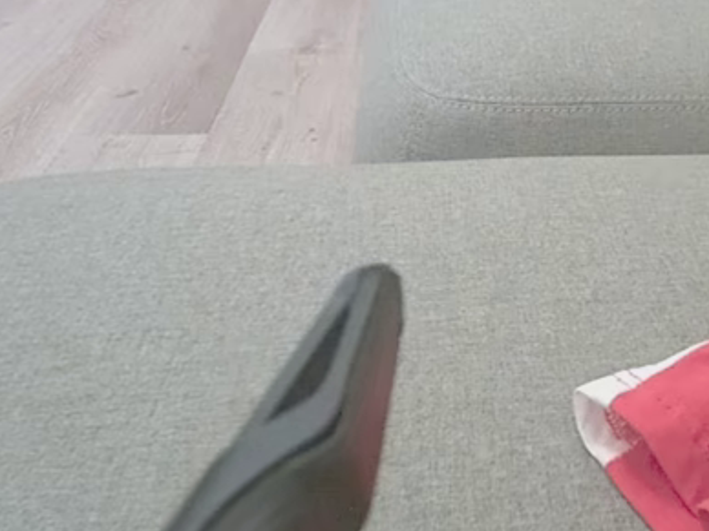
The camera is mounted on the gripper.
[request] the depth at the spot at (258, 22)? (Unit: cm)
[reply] Approx. 172.8 cm.
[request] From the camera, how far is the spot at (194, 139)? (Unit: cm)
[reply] Approx. 133.3 cm.
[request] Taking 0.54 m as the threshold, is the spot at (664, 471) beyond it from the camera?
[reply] Nope.
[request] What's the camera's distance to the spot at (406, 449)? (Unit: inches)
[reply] Approx. 11.4 in.
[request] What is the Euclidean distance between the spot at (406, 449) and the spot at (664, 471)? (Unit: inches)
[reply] Approx. 3.2 in.
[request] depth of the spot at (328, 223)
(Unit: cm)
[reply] Approx. 42.0 cm.
